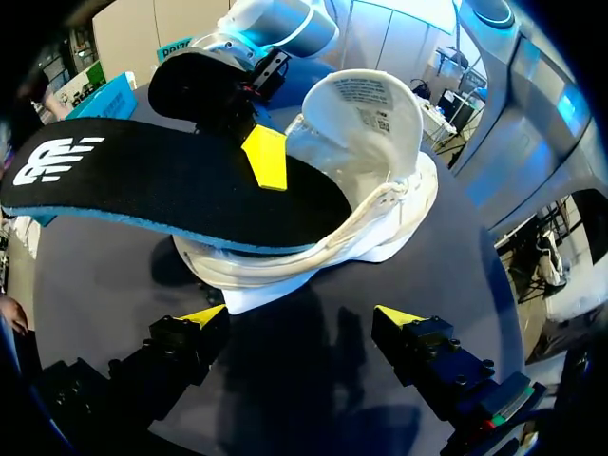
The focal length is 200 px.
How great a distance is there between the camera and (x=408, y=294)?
0.185 meters

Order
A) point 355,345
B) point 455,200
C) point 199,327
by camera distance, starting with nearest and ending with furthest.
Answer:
point 199,327
point 355,345
point 455,200

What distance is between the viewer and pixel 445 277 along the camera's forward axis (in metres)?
0.195

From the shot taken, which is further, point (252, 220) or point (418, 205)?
point (418, 205)

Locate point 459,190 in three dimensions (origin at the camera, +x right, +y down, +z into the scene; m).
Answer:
(0.274, -0.074, 0.267)

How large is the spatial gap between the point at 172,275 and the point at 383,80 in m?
0.240

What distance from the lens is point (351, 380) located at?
0.145 m

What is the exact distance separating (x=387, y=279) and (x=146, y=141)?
0.227 m

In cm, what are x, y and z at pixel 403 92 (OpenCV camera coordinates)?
(5.2, -7.3, 7.6)

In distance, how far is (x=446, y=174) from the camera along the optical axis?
28.1 cm

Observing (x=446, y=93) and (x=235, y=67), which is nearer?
(x=235, y=67)

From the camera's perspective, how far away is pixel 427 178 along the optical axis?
0.594ft

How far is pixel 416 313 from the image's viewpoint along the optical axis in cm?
17.5

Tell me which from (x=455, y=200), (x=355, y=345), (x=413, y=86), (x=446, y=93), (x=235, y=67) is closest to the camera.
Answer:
(x=235, y=67)

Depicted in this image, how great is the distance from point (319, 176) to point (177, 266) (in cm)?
16.9

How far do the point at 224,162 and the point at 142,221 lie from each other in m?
0.057

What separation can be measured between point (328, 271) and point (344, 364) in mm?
93

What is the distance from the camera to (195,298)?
16.9cm

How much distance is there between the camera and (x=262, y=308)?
0.172 meters

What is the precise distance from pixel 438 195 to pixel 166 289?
0.379 m

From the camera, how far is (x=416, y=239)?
0.707 ft

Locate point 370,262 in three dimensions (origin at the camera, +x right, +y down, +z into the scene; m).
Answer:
(0.070, 0.031, 0.199)

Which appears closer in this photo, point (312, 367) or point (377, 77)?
point (377, 77)
